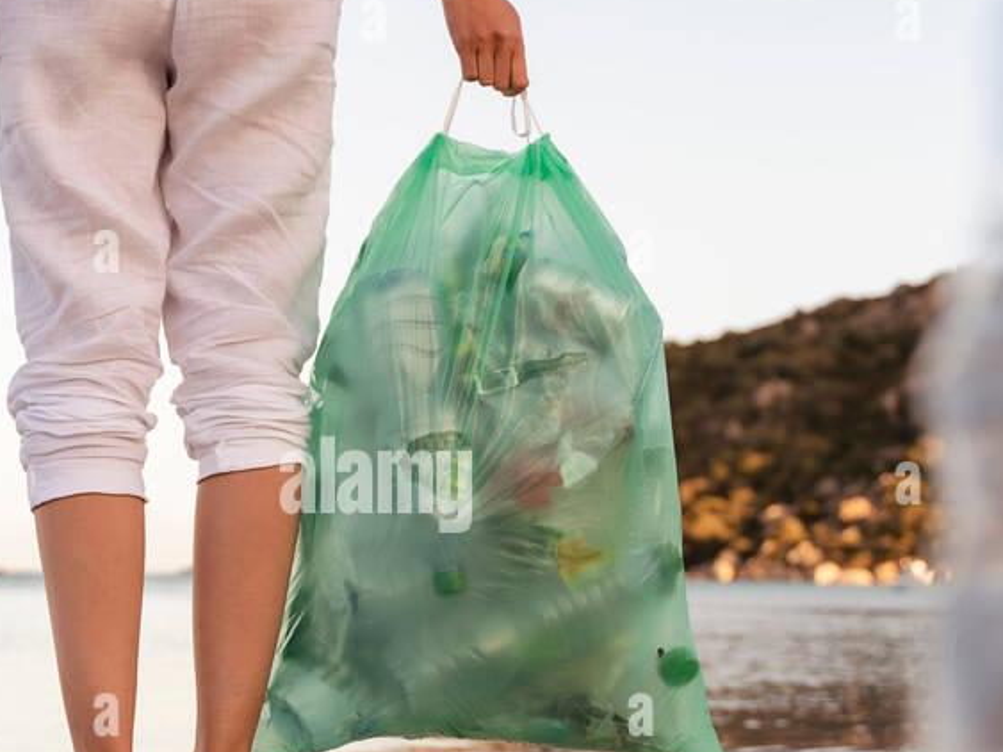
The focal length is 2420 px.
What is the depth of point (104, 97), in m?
2.269
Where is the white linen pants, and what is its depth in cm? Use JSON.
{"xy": [166, 143], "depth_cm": 232.2}
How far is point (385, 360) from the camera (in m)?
2.589
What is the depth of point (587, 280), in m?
2.578
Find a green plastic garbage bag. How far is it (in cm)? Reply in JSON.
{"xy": [490, 485], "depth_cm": 256.7}
